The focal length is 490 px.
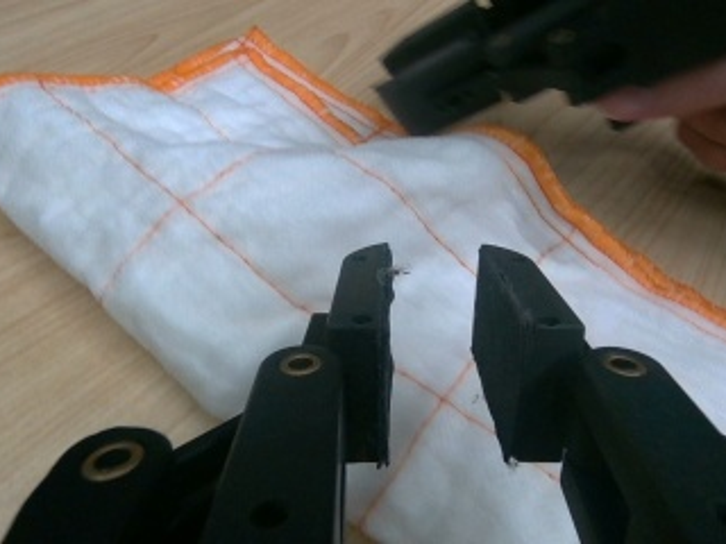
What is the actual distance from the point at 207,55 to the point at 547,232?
0.565 feet

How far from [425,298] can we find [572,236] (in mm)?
67

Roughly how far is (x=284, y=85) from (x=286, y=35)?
4.2 centimetres

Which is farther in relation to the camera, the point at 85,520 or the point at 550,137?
the point at 550,137

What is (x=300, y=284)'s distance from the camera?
0.146 meters

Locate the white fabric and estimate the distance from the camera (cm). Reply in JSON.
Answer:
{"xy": [191, 214], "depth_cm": 15.5}

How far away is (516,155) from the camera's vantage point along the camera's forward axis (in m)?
0.195

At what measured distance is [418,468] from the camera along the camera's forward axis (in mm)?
132

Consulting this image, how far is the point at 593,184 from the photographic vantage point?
20.2 centimetres

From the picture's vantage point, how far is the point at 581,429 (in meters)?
0.070

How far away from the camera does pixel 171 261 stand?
0.149 m

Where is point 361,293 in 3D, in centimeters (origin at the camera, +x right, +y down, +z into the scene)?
(0.0, 0.4, 8.2)

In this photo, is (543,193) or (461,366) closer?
(461,366)

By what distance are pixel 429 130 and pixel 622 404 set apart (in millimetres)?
147

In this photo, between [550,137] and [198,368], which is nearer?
[198,368]

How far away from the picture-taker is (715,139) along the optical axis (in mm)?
172

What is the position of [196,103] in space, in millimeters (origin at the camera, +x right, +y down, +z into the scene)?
(-68, -69, 204)

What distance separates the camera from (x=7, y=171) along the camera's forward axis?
0.547 ft
